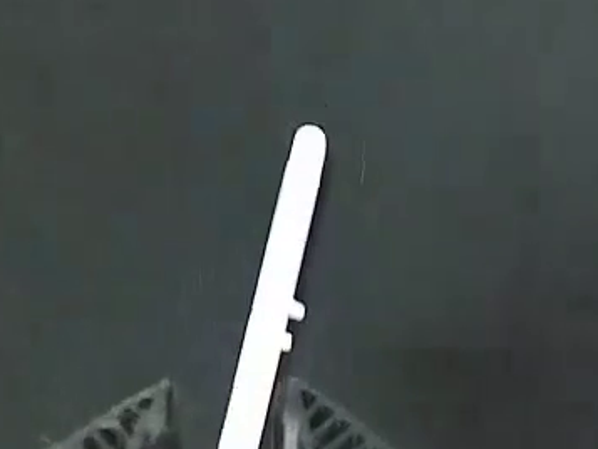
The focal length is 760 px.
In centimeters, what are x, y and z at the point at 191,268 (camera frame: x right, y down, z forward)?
(-3.6, 1.5, 25.3)

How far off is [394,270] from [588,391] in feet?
0.253

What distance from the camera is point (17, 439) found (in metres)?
0.226

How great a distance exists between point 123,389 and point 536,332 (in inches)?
5.60

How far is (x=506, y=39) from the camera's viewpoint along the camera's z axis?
303 mm

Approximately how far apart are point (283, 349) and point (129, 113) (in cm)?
9.8

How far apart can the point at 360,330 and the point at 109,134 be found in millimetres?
110

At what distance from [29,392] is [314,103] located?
0.141m

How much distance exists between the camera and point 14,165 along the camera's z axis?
0.253m

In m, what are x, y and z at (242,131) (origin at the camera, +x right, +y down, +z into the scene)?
(-0.020, -0.033, 0.272)

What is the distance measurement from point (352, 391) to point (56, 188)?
0.395 feet

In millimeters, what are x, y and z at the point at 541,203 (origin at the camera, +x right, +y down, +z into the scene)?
(87, -7, 284)

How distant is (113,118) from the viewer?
265mm

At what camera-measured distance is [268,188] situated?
267 mm

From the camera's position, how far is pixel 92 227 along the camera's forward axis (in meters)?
0.251

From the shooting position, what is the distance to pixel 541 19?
308mm

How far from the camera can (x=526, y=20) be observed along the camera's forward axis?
1.008 ft

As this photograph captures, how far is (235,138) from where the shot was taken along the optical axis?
0.271 m
